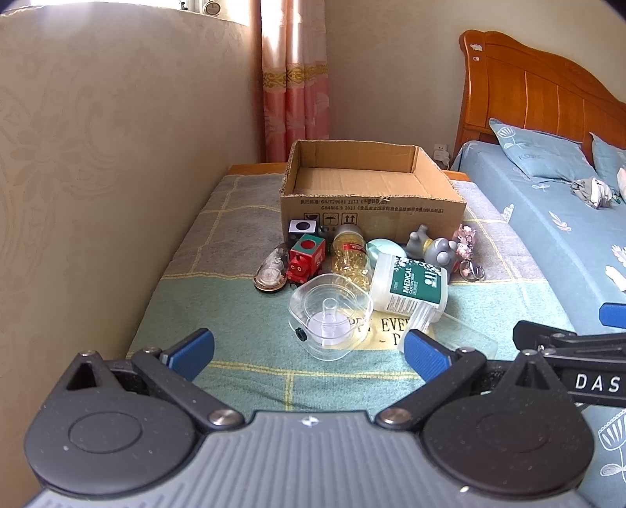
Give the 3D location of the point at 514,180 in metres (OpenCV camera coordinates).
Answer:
(0.784, -0.317, 0.881)

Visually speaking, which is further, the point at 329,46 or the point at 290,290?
the point at 329,46

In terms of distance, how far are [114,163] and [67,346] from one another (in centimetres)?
19.8

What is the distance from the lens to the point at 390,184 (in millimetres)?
521

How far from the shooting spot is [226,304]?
12.85 inches

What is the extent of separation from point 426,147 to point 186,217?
4.774ft

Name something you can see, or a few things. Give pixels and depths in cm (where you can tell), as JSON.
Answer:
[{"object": "white medical cotton swab jar", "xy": [409, 287], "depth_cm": 28.7}, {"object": "empty cardboard box", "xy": [372, 203], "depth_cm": 35.6}, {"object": "pink keychain", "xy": [465, 250], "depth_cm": 35.6}, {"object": "clear plastic container", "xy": [331, 314]}, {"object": "black-and-white cube", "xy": [302, 229], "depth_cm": 36.1}, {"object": "red toy train", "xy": [307, 259], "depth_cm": 32.2}]

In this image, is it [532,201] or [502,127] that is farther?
[502,127]

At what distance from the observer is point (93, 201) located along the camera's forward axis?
23.1 centimetres

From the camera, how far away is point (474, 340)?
0.913ft

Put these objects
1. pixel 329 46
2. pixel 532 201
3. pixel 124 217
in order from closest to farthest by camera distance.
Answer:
pixel 124 217 → pixel 532 201 → pixel 329 46

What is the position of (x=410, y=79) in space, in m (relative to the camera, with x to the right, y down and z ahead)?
(0.523, -0.947, 1.224)

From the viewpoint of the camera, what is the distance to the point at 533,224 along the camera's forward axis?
72.2cm

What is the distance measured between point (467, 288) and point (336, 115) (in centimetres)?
133.5

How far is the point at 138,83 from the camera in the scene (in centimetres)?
26.1

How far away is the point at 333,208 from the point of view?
1.189 feet

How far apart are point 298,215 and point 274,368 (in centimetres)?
19.4

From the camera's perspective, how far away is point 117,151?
0.838ft
